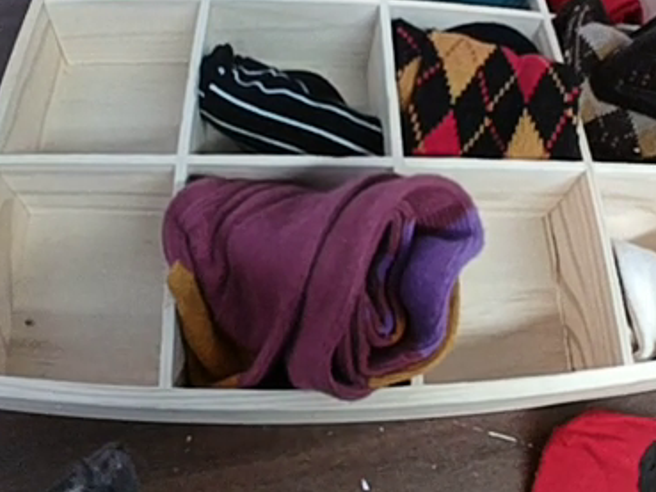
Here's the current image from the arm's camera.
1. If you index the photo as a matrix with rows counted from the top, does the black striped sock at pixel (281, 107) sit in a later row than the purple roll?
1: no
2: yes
1
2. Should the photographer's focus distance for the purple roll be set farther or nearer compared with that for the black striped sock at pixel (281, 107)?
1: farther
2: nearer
2
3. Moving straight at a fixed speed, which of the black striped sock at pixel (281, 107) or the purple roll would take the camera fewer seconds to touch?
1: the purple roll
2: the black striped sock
1
